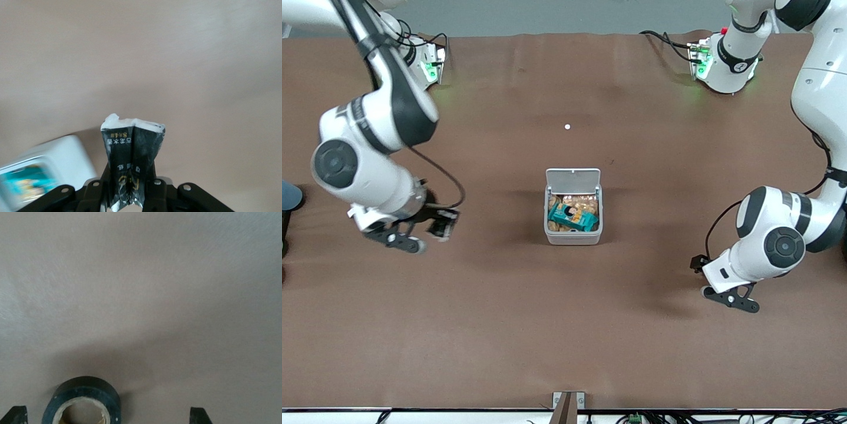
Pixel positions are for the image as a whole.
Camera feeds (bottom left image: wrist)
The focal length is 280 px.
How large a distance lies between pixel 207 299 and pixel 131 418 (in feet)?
0.32

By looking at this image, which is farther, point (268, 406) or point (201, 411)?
point (268, 406)

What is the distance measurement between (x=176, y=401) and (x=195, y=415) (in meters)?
0.06

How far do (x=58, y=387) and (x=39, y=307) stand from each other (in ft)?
0.19

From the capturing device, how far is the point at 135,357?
0.616 feet

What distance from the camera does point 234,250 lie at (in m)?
0.18

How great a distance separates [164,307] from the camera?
7.19 inches

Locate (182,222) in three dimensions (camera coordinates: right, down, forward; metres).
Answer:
(0.026, -0.060, 0.174)

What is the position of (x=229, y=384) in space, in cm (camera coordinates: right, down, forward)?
(6.2, 4.7, 19.5)

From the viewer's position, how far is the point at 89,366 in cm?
18.7

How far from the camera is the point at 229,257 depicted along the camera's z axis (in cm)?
18.0

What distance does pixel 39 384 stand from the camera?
0.19 m

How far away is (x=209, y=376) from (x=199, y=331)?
1.30 inches

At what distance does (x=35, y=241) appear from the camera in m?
0.17

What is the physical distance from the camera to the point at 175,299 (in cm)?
18.2

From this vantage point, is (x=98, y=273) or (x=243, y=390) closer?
(x=98, y=273)

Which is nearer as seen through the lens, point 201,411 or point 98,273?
point 201,411
